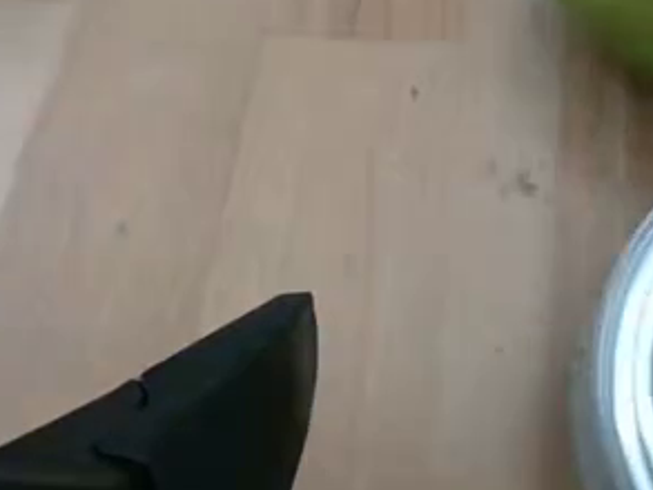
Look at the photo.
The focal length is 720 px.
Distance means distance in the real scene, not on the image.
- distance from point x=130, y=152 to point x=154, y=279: 3.2 cm
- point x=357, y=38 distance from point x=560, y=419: 9.9 cm
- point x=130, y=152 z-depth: 17.1 cm
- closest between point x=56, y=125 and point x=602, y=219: point x=602, y=219
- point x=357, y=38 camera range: 17.4 cm
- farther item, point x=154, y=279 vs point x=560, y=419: point x=154, y=279
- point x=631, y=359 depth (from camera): 10.1 cm
